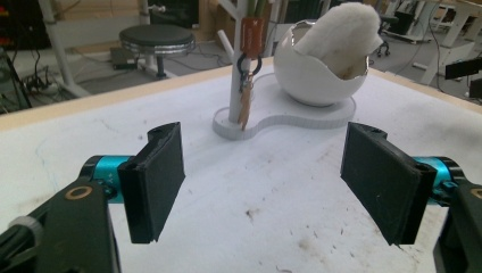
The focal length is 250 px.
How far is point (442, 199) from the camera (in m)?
0.074
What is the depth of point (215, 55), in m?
2.426
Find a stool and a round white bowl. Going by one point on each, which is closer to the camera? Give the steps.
Stool: pixel (158, 40), depth ≈ 98.8 cm
Round white bowl: pixel (307, 79), depth ≈ 32.4 cm
Depths: 32.4 < 98.8
Closer to the camera: round white bowl
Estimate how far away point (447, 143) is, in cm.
35.2
